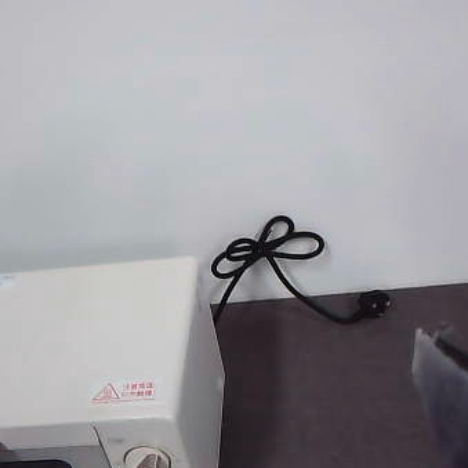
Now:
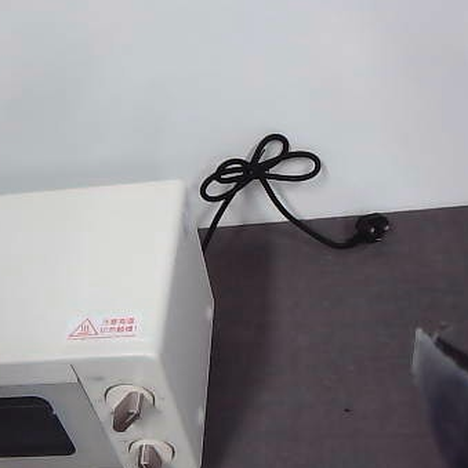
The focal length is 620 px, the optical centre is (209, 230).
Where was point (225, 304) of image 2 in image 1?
[235, 377]
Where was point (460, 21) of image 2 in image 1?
[445, 115]
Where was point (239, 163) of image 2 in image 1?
[248, 242]
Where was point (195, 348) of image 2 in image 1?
[207, 416]
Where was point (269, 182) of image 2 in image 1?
[276, 261]
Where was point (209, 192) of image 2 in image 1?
[219, 269]
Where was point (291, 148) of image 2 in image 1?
[296, 228]
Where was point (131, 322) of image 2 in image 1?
[150, 386]
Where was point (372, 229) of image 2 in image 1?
[374, 305]
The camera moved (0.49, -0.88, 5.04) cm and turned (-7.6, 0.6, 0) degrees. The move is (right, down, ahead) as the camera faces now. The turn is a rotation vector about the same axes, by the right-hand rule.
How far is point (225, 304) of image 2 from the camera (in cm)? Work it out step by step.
Same point in image 1: (235, 377)
Lens distortion: small
Without the rotation = (235, 377) rotated by (7.6, -0.6, 0) degrees = (228, 292)
Disparity in y = 292 - 304 = -12 px
Pixels from centre = 292 - 230 = 62 px
Depth = (focal length · move down - pixels from centre · move ahead) / disparity = (620 · (-0.88) - 62 · 5.04) / (-12) = (-545.6 - 312.48) / (-12) = -858.08 / (-12) = 71.5 cm
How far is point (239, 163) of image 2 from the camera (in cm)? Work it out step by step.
Same point in image 1: (248, 242)
Lens distortion: small
Without the rotation = (248, 242) rotated by (7.6, -0.6, 0) degrees = (242, 159)
Disparity in y = 159 - 163 = -4 px, too small to triangulate
Depth ≈ 74.7 cm
